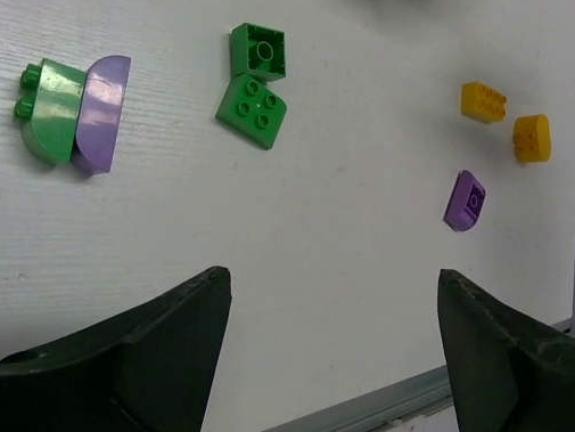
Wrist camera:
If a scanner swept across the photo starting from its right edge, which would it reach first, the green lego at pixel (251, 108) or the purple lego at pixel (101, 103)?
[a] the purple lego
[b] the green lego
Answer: b
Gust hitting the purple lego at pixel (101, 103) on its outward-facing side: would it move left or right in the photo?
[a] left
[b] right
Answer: b
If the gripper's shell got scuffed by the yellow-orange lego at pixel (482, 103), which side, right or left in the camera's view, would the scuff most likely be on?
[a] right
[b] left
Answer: a
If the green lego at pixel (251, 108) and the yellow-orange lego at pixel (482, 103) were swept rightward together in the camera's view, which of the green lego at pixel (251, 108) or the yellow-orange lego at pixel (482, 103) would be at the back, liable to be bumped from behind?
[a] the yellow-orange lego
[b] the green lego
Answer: b
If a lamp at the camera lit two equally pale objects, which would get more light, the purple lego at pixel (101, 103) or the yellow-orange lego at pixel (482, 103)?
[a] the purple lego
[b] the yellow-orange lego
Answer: a
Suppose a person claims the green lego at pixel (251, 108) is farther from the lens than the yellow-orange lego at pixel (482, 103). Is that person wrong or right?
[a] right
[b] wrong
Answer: b
